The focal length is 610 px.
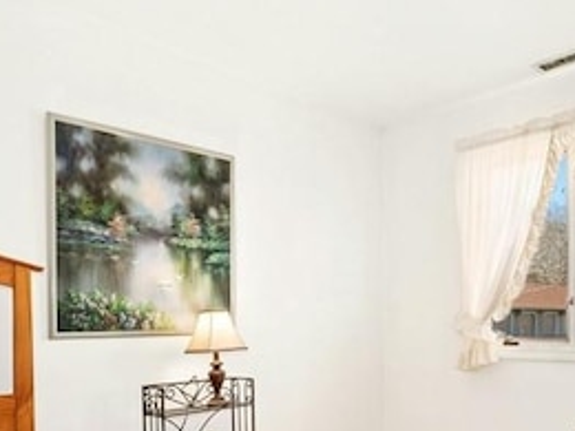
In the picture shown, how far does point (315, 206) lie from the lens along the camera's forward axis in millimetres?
4127

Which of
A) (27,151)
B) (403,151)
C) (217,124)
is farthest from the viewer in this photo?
(403,151)

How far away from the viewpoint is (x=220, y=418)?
341 cm

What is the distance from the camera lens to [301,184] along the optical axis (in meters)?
4.06

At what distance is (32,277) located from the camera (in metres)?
2.76

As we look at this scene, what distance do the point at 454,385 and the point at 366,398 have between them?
0.68 meters

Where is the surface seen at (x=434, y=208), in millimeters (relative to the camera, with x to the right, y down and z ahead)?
(1041, -23, 4257)

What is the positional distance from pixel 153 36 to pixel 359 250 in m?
1.98

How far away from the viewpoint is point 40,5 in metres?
2.98

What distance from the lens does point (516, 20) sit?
10.1 feet

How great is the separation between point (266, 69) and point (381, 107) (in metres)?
0.97

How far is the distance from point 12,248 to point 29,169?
0.37 metres

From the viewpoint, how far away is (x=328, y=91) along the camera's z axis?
4.01m

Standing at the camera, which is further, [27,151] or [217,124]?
[217,124]

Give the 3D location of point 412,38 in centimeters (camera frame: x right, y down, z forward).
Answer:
(66, -89, 330)

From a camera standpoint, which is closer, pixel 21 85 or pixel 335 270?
pixel 21 85

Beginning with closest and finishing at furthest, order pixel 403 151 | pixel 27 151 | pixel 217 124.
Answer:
pixel 27 151
pixel 217 124
pixel 403 151

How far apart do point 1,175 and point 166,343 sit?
113cm

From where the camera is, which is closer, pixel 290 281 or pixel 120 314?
pixel 120 314

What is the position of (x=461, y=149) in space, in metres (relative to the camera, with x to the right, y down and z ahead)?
(1.16, -0.41, 4.07)

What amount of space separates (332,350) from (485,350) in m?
1.02

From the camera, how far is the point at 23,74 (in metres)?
2.89

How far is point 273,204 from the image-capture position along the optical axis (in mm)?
3867
